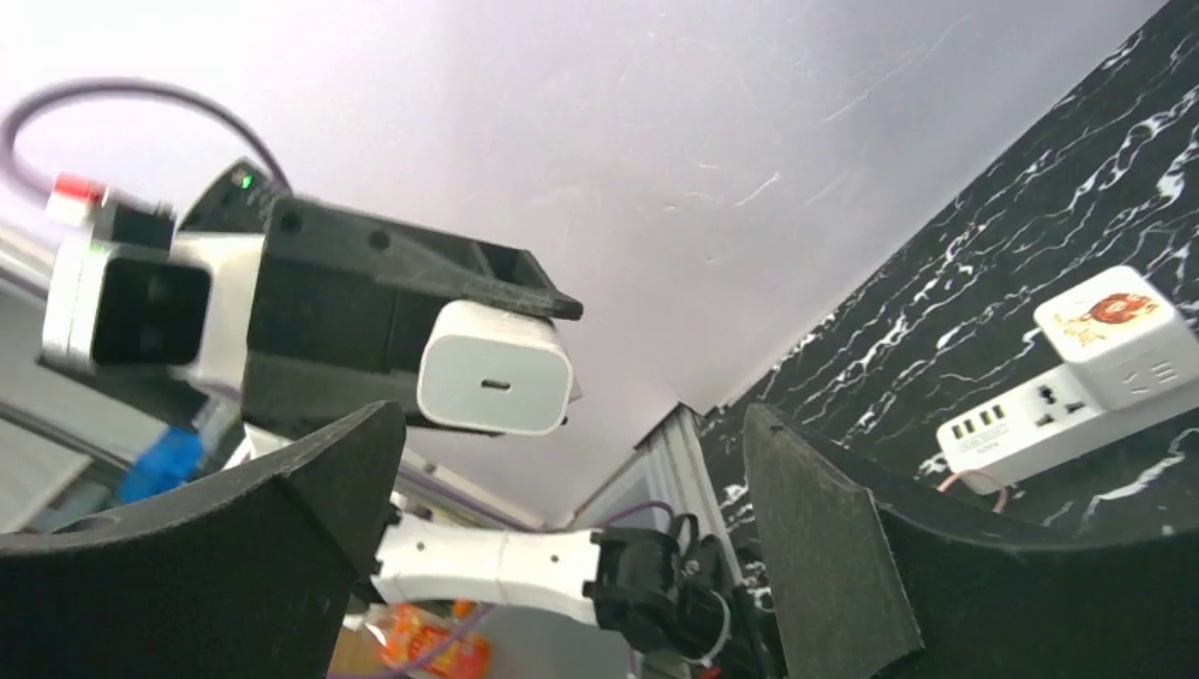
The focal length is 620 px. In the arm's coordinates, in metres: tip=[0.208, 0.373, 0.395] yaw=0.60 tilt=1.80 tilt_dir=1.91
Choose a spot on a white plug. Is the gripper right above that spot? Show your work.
White plug: pixel (1121, 385)
Spot straight below the gripper: below the image
Error right in the image ≈ 0.135 m
Error up in the image ≈ 0.171 m
Image right, in the arm's axes = (cos(yaw), sin(yaw)) = (cos(0.60), sin(0.60)) = (0.825, 0.565)
Image up, in the arm's axes = (-sin(yaw), cos(yaw)) = (-0.565, 0.825)
Move = error right × image right + error up × image up = 0.135 × (0.825, 0.565) + 0.171 × (-0.565, 0.825) = (0.015, 0.217) m
Goal = tip + move = (0.208, 0.373) + (0.015, 0.217) = (0.223, 0.590) m
Length of the move = √(0.015² + 0.217²) = 0.218 m
Lined up (within 0.02 m)? 0.218 ≥ 0.02, so no
